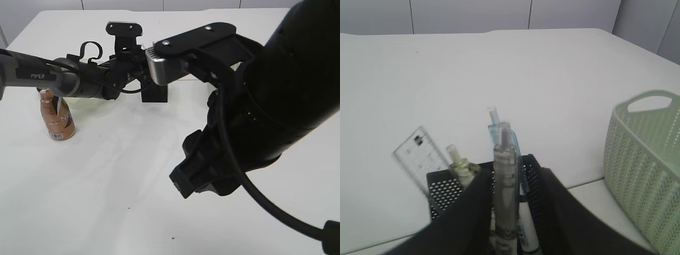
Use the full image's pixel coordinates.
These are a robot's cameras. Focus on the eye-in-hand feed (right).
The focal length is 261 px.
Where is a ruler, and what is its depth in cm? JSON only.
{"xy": [420, 160], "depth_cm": 13.5}
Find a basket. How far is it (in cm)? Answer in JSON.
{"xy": [645, 160], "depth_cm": 22.7}
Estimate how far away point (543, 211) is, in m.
0.104
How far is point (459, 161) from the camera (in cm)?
15.0
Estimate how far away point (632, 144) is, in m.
0.240
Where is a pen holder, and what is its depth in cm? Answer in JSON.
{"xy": [447, 194], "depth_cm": 15.3}
